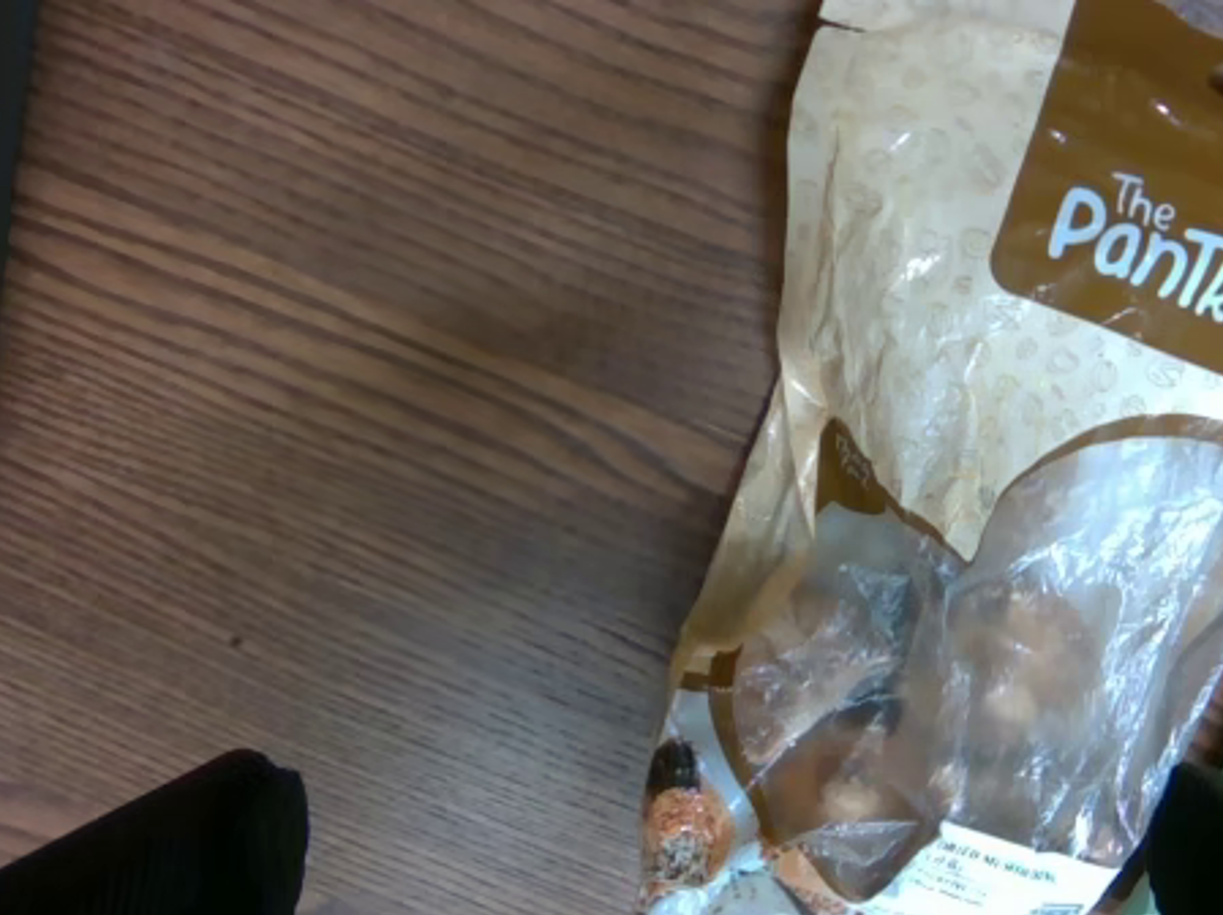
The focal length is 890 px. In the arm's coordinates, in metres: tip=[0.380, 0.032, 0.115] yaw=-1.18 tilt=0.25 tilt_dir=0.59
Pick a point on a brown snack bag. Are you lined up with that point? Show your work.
Brown snack bag: at (1153, 257)
Going straight down, the gripper lands at: (732, 537)
Error right in the picture ≈ 0.076 m
Error up in the picture ≈ 0.063 m
Picture right, in the arm's axes = (cos(yaw), sin(yaw)) = (cos(-1.18), sin(-1.18)) = (0.381, -0.925)
Picture up, in the arm's axes = (-sin(yaw), cos(yaw)) = (0.925, 0.381)
Move = error right × picture right + error up × picture up = 0.076 × (0.381, -0.925) + 0.063 × (0.925, 0.381) = (0.087, -0.046) m
Goal = tip + move = (0.380, 0.032) + (0.087, -0.046) = (0.467, -0.014) m
Length of the move = √(0.087² + (-0.046)²) = 0.098 m
Lined up (within 0.02 m)? 0.098 ≥ 0.02, so no
